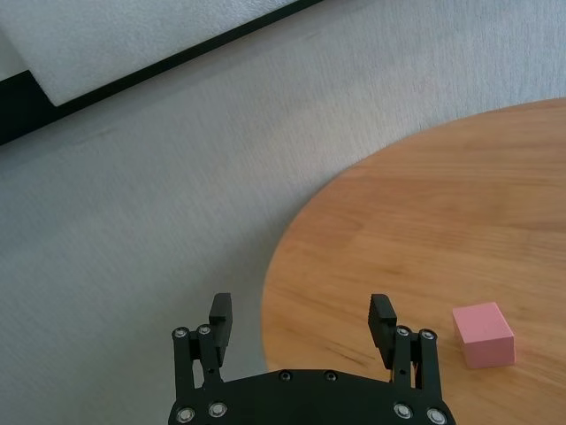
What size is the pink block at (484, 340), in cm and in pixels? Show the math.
True span ≈ 4.1 cm
Edges: (479, 305), (489, 366)
Span in the image = sqrt((489 - 479)^2 + (366 - 305)^2) = 62 px
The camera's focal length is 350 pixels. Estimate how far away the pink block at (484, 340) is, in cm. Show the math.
Depth = focal length * true span / span in the image = 350 * 4.1 / 62 = 23.1 cm
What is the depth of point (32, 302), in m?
0.47
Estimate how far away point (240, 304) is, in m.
0.60
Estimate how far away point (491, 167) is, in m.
0.43
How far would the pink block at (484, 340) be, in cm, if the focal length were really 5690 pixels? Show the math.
Depth = focal length * true span / span in the image = 5690 * 4.1 / 62 = 376.3 cm
